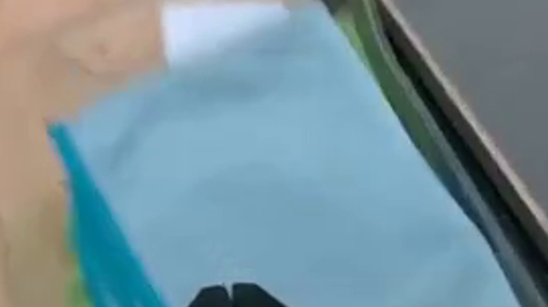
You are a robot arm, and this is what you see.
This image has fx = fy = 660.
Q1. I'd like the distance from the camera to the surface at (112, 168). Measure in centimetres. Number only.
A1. 23.1

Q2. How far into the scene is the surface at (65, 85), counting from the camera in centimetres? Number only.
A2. 38.7

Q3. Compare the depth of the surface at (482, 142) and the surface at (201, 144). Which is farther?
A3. surface at (482, 142)

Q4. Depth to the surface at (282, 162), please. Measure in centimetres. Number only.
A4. 22.6

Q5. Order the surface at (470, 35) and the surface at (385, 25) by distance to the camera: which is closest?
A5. surface at (385, 25)

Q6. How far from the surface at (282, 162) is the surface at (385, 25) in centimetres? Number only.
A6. 17.2

